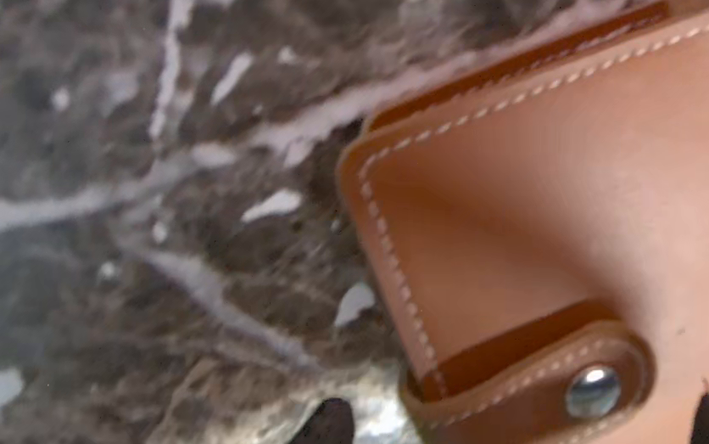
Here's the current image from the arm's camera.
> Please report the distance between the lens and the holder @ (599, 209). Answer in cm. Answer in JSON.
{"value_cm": 8.8}
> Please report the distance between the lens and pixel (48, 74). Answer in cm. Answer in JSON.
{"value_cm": 9.4}
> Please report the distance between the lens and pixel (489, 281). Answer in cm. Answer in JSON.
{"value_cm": 9.3}
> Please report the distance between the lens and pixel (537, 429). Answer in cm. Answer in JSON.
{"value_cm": 9.9}
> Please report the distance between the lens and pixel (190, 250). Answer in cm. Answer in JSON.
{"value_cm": 10.7}
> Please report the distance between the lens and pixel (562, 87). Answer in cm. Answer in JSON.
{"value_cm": 8.1}
